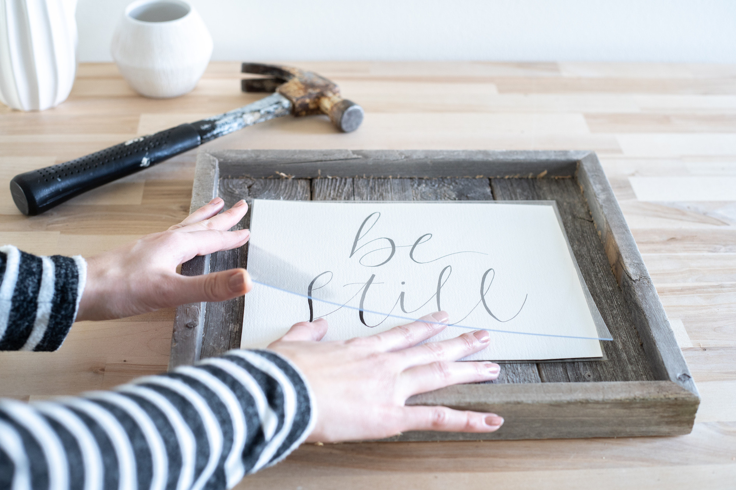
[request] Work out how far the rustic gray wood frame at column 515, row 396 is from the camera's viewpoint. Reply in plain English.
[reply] Approximately 53.1 cm.
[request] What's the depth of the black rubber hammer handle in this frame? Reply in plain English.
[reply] It's roughly 69.4 cm from the lens.
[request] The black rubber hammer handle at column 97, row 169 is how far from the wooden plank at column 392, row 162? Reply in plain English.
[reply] About 26.8 cm, straight-line.
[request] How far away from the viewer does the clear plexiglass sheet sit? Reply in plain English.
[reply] About 61.8 cm.
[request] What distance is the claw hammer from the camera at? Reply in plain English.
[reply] Somewhere near 73.9 cm.
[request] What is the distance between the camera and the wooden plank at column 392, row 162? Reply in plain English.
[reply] Depth: 70.4 cm.
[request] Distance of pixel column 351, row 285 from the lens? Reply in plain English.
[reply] I'd say 60.7 cm.
